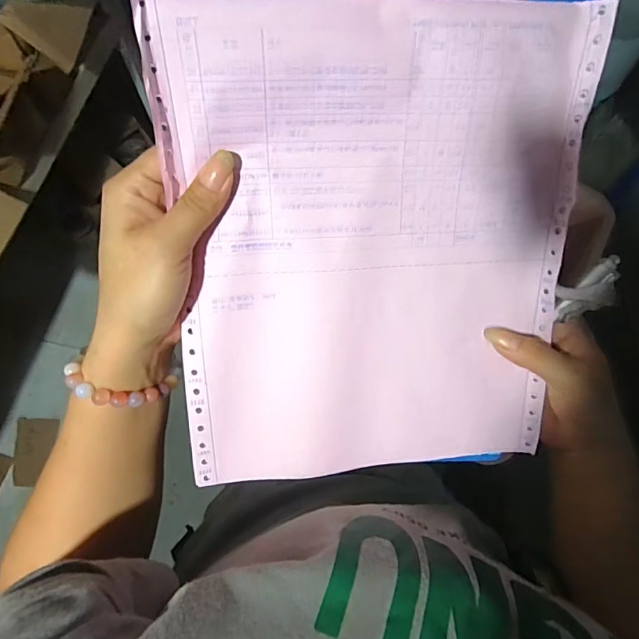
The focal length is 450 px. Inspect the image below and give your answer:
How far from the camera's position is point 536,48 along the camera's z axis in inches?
9.21

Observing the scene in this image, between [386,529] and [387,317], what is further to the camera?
[387,317]

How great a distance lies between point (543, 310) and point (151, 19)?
27.2 centimetres

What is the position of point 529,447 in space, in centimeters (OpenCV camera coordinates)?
(15.2, 9.2, 32.4)

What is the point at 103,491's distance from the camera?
0.295m

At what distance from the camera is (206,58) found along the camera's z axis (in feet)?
0.704

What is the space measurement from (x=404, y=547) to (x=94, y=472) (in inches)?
7.78

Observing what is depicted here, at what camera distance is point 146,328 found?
24.5 cm

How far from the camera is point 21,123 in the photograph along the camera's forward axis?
85.4 cm

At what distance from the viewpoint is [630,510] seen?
0.313 meters

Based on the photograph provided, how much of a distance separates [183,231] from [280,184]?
5.9 cm

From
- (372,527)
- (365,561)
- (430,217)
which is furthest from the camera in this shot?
(430,217)

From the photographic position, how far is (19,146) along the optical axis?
862 mm

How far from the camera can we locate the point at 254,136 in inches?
9.50

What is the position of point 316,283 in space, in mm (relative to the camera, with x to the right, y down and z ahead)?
(-2, -22, 269)

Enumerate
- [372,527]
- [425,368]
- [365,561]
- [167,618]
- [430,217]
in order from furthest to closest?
1. [425,368]
2. [430,217]
3. [372,527]
4. [365,561]
5. [167,618]

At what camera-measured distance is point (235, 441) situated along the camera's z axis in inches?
11.45

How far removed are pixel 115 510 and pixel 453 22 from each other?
35.2 centimetres

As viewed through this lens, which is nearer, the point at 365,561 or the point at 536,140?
the point at 365,561

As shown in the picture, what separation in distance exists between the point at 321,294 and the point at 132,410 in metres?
0.139

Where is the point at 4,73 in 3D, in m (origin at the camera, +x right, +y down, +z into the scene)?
(-0.601, -0.470, 0.867)

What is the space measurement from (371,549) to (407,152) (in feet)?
0.690

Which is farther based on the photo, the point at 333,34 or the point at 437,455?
the point at 437,455
